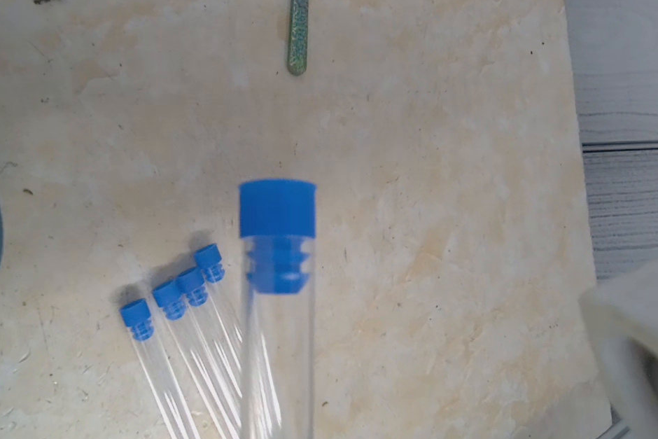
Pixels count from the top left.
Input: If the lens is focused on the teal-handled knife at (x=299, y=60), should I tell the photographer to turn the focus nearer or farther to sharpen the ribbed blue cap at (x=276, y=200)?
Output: nearer
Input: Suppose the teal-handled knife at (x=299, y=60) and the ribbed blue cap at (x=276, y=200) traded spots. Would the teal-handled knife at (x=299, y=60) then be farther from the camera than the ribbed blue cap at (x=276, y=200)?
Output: no
